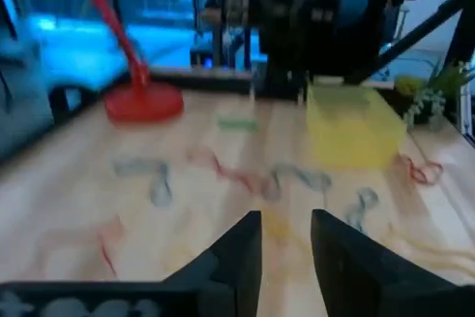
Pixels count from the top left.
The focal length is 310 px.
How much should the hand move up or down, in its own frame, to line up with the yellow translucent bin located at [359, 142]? 2.6 inches down
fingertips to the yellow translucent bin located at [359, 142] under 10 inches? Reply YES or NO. NO
